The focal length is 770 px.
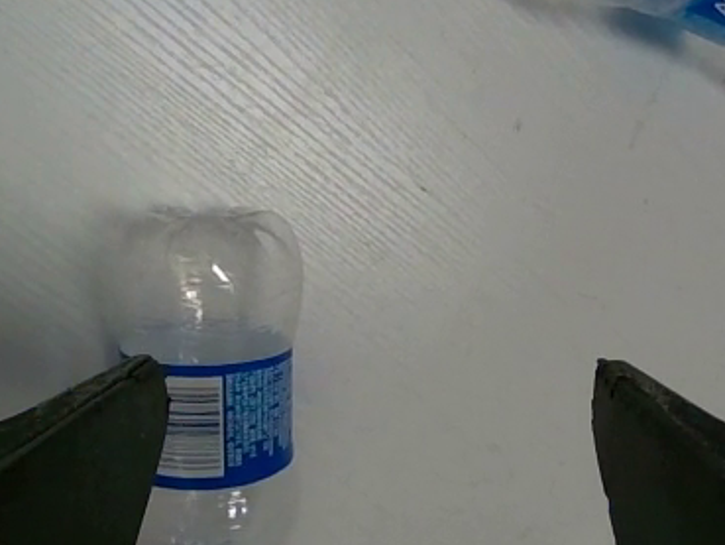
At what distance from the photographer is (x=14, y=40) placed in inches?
10.38

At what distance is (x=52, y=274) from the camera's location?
0.908 ft

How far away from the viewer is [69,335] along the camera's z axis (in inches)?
11.08

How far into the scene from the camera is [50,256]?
0.906 ft

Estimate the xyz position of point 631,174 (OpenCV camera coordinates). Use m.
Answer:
(0.127, -0.046, 0.358)

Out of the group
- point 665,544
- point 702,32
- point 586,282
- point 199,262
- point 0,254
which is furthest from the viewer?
point 586,282

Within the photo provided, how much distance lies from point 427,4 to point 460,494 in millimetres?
213

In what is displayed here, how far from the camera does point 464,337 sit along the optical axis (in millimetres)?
338

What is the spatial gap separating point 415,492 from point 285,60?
0.191 metres

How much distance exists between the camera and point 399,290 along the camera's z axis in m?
0.324

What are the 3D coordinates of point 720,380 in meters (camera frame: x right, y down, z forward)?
(0.188, 0.057, 0.394)

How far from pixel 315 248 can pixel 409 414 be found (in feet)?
0.276

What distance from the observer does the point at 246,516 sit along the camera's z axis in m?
0.267

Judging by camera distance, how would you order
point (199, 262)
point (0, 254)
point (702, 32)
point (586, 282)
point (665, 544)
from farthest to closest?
point (586, 282)
point (702, 32)
point (199, 262)
point (0, 254)
point (665, 544)

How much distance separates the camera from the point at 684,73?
36.0 centimetres

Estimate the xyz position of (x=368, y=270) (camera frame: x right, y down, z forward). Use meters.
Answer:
(0.003, -0.001, 0.318)

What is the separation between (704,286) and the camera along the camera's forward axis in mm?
382

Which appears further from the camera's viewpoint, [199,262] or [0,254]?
[199,262]

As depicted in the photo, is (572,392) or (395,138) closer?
(395,138)

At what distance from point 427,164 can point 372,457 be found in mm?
126

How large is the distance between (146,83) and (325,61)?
0.067 meters

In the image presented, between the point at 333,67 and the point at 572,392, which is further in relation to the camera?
the point at 572,392

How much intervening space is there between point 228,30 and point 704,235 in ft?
0.813
